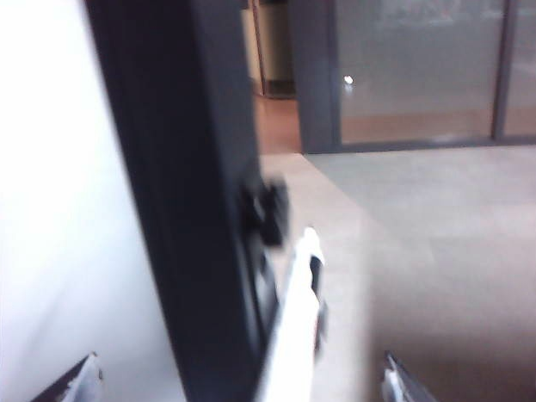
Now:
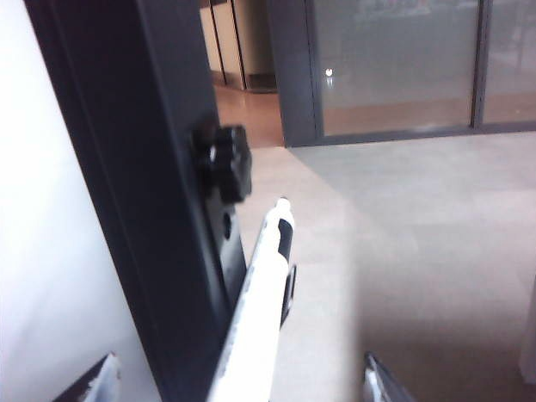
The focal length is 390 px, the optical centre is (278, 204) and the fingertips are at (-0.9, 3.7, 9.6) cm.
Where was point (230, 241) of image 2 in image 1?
[264, 278]
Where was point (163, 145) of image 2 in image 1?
[213, 195]
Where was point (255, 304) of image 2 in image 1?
[288, 345]
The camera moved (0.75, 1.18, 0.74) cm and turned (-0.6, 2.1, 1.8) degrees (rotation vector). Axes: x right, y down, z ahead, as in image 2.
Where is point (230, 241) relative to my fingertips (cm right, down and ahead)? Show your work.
Match in image 1: (264, 278)
Lens distortion: small
With the camera's turn undone = (264, 278) rotated by (0.6, -2.1, -1.8) degrees = (252, 275)
Disparity in y = 275 - 241 = 34 px
Pixels from centre = 275 - 204 = 71 px
Depth = (focal length * move down - pixels from centre * move ahead) / disparity = (390 * 1.18 - 71 * 0.74) / 34 = (460.2 - 52.54) / 34 = 407.66 / 34 = 12.0 cm
Right of the camera = (x - centre x) * depth / focal length = (230 - 278) * 12.0 / 390 = -1.5 cm
Down from the camera = (y - centre y) * depth / focal length = (241 - 204) * 12.0 / 390 = 1.1 cm
From the fingertips = (right, down, depth) - fingertips = (-1.5, 1.1, 12.0) - (-0.9, 3.7, 9.6) = (-0.6, -2.6, 2.4) cm
If I closed now, would that point be between the fingertips? no
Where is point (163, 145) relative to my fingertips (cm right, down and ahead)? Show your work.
Match in image 1: (213, 195)
Lens distortion: small
With the camera's turn undone = (213, 195) rotated by (0.6, -2.1, -1.8) degrees = (198, 193)
Disparity in y = 193 - 145 = 48 px
Pixels from centre = 193 - 204 = -11 px
Depth = (focal length * move down - pixels from centre * move ahead) / disparity = (390 * 1.18 - (-11) * 0.74) / 48 = (460.2 - (-8.14)) / 48 = 468.34 / 48 = 9.8 cm
Right of the camera = (x - centre x) * depth / focal length = (163 - 278) * 9.8 / 390 = -2.9 cm
Down from the camera = (y - centre y) * depth / focal length = (145 - 204) * 9.8 / 390 = -1.5 cm
From the fingertips = (right, down, depth) - fingertips = (-2.9, -1.5, 9.8) - (-0.9, 3.7, 9.6) = (-2.0, -5.2, 0.2) cm
If I closed now, would that point be between the fingertips? no
